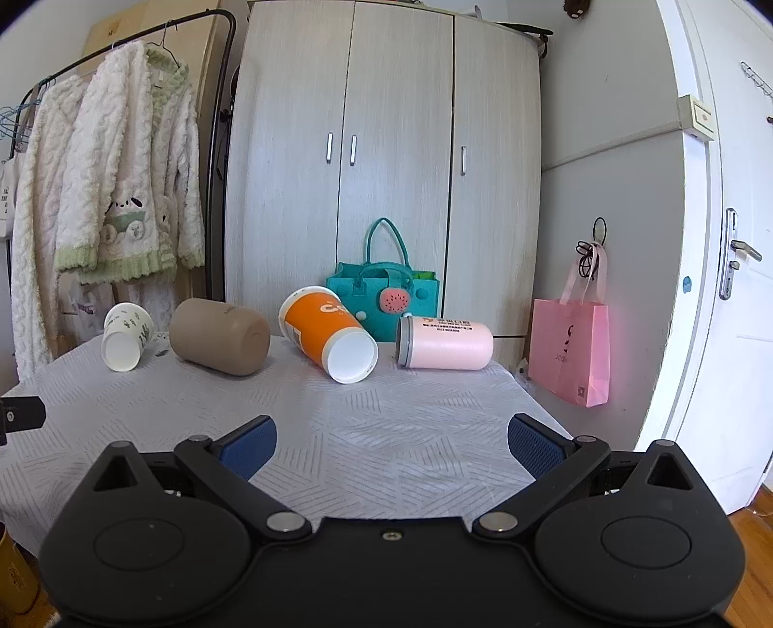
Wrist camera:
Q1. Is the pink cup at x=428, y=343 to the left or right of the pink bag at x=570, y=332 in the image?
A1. left

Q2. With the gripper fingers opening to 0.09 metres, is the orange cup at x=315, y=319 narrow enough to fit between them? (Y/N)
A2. Y

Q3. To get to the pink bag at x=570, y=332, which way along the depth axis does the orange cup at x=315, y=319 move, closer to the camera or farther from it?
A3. farther

